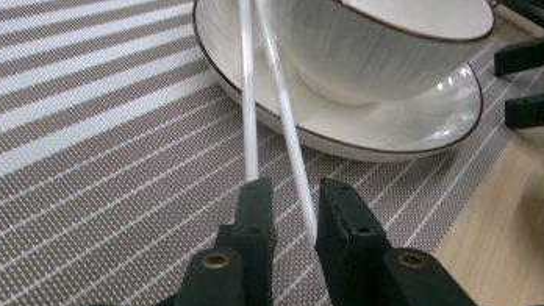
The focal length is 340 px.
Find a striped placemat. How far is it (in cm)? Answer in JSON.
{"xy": [88, 161], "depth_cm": 15.3}
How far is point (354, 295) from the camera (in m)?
0.078
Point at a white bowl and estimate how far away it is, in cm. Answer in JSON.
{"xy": [374, 49], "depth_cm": 14.3}
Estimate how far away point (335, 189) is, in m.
0.095
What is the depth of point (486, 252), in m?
0.177
